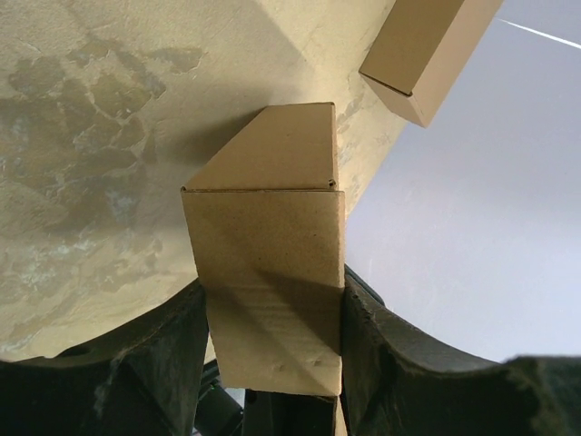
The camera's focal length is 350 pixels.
Estimate the camera's range to the box at pixel <268, 263>.
It's roughly 4.6 inches from the lens.

For my depth test, please say which of the spot at pixel <493, 165> and the spot at pixel <113, 303> is the farther object.
The spot at pixel <493, 165> is the more distant one.

How far away does the spot at pixel <456, 303> sit from the point where this was shot?
I'd say 26.3 inches.

If I'm looking through this camera, how far away is the spot at pixel <137, 261>?
Maybe 9.8 inches.

Say how far the box at pixel <268, 263> is from the spot at pixel <113, 303>.
Approximately 7.5 inches.

How far is the spot at pixel <493, 165> away from the spot at pixel <137, 261>?
That's roughly 25.4 inches.

Could you figure out which of the spot at pixel <230, 129> and the spot at pixel <137, 112> is farther away?
The spot at pixel <230, 129> lies farther out.

